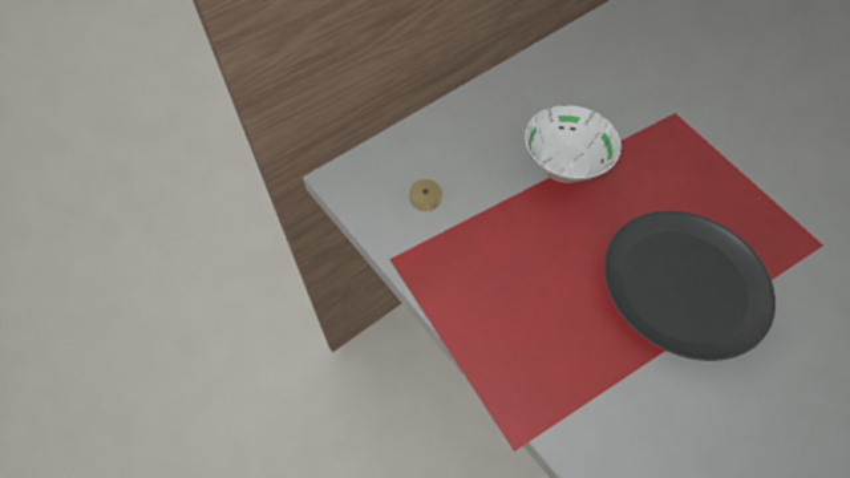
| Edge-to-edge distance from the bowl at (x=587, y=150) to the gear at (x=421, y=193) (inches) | 4 |
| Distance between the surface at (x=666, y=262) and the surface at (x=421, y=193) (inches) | 11 |
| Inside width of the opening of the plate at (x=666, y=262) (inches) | 7 |
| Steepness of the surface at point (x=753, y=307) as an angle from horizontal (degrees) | 21 |
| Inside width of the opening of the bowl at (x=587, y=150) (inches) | 4 |
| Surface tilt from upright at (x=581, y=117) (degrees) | 27 |
